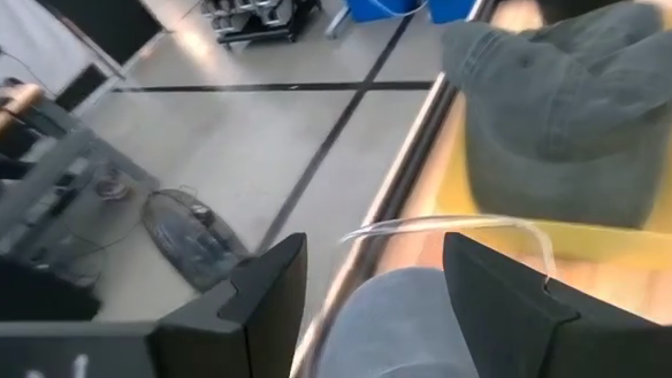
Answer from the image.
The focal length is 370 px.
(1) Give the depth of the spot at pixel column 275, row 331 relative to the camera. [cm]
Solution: Estimated at 7.3 cm.
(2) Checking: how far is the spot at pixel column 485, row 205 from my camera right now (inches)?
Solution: Maybe 14.5 in.
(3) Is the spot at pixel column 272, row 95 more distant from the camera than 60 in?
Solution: Yes
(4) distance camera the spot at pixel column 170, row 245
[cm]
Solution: 136.8 cm.
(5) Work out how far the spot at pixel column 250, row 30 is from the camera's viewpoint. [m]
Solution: Looks like 3.231 m.
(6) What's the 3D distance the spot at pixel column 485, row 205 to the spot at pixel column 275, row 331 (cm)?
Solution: Somewhere around 33.5 cm.
